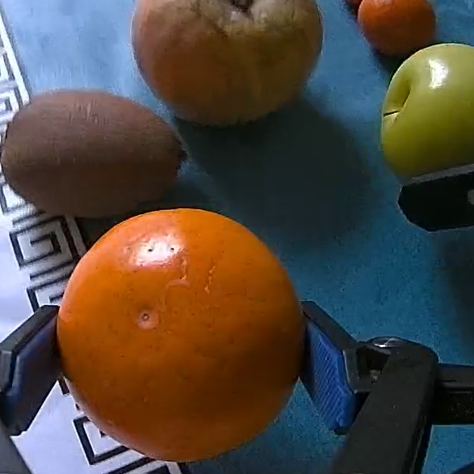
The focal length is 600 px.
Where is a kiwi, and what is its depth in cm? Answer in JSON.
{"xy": [89, 154], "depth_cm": 20.2}
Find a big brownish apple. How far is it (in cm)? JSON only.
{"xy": [228, 30], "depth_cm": 20.0}
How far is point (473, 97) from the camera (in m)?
0.172
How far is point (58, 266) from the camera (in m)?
0.211
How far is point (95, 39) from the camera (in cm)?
28.2
